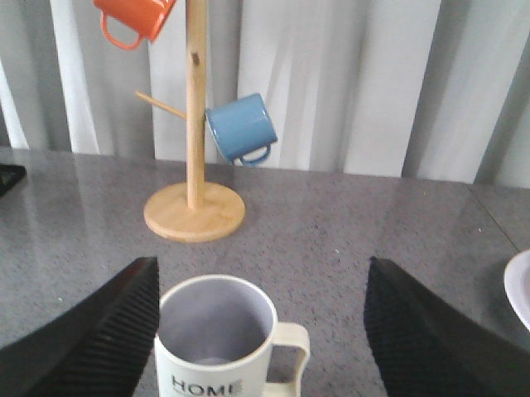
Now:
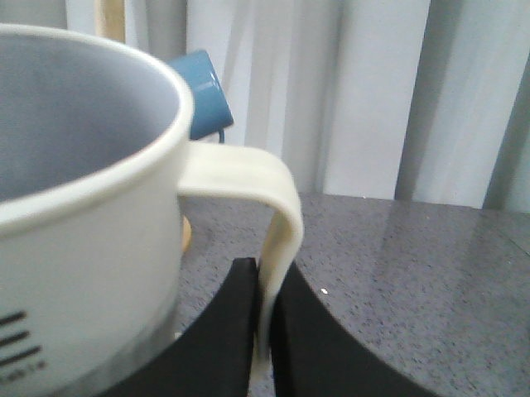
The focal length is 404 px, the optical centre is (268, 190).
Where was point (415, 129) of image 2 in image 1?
[419, 122]
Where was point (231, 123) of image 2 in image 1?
[274, 137]
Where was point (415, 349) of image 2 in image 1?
hidden
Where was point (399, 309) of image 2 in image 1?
hidden
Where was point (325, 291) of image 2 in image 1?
[337, 251]
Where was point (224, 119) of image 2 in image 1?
[271, 139]
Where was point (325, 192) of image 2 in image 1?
[345, 171]
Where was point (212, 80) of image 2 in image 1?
[263, 115]
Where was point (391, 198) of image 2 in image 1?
[398, 175]
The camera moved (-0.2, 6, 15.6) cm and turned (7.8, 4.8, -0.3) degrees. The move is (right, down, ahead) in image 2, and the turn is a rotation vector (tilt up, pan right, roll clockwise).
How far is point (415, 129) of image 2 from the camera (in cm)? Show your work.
Same point in image 1: (419, 122)
Lens distortion: small
Without the rotation = (419, 122) rotated by (-7.8, -4.8, 0.3) degrees = (380, 179)
Parallax in y = 179 - 129 = 50 px
Pixels from centre = 179 - 190 = -11 px
Depth = (focal length * move down - pixels from centre * move ahead) / parallax = (404 * 6 - (-11) * 15.6) / 50 = (2424 - (-171.6)) / 50 = 2595.6 / 50 = 51.9 cm
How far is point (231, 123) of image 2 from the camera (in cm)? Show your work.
Same point in image 1: (274, 137)
Lens distortion: small
Without the rotation = (274, 137) rotated by (-7.8, -4.8, 0.3) degrees = (240, 192)
Parallax in y = 192 - 123 = 69 px
Pixels from centre = 192 - 190 = 2 px
Depth = (focal length * move down - pixels from centre * move ahead) / parallax = (404 * 6 - 2 * 15.6) / 69 = (2424 - 31.2) / 69 = 2392.8 / 69 = 34.7 cm
